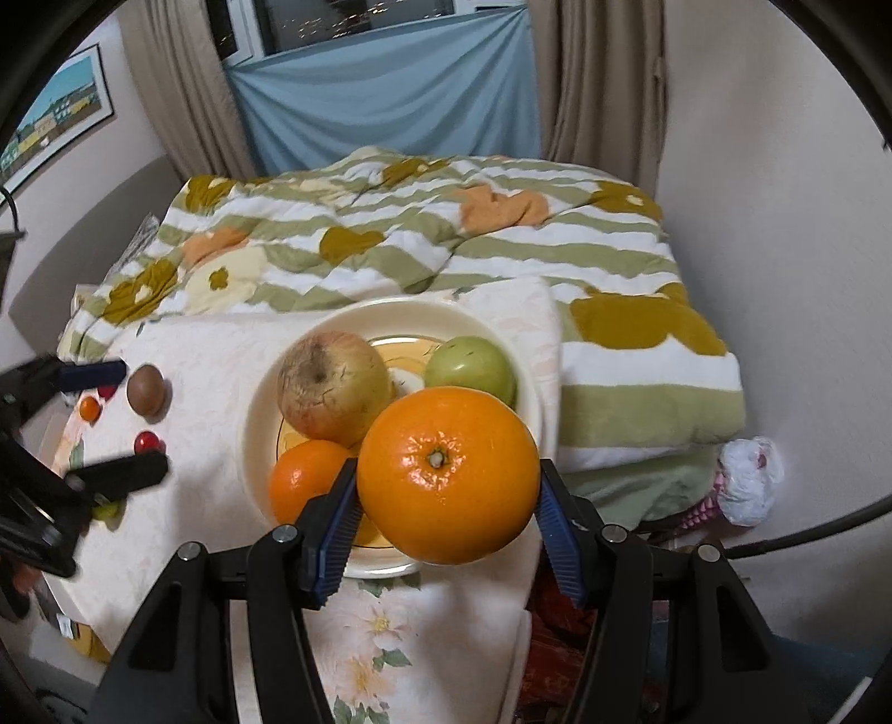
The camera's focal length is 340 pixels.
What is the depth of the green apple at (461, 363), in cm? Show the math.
True size: about 5.2 cm
Endpoints: (430, 356), (515, 376)
Size in pixels = sqrt((515 - 430)^2 + (376 - 356)^2) = 87 px
Distance = focal length * true size / size in pixels = 340 * 5.2 / 87 = 20.3 cm
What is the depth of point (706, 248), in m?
0.646
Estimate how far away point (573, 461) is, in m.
0.388
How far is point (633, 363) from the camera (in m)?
0.366
